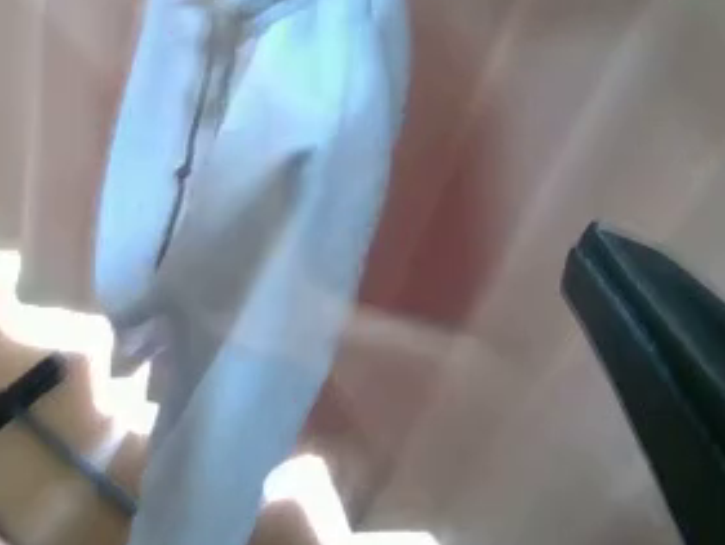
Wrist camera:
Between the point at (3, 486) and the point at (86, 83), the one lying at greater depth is the point at (3, 486).
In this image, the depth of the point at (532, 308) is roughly 0.841 m.
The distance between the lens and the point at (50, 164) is 1.038 m.
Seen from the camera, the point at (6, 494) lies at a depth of 1.097 m.
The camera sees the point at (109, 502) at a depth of 1.121 m.
